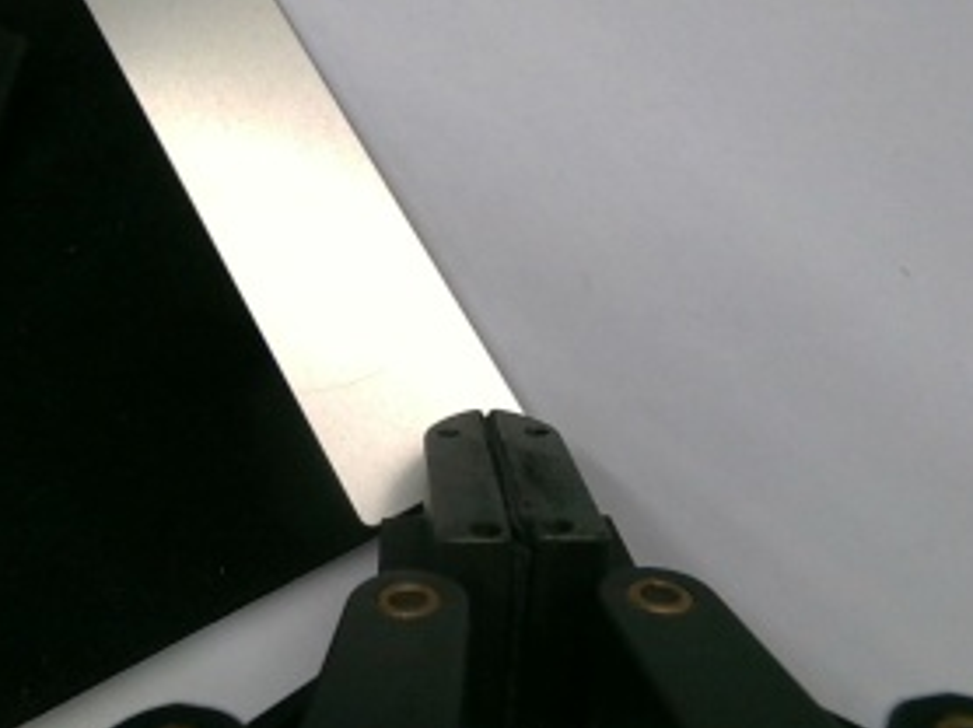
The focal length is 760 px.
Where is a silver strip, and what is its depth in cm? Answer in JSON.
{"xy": [386, 362], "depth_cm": 10.1}
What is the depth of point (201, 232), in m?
0.104
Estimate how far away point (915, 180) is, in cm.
14.4
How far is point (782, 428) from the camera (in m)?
0.128
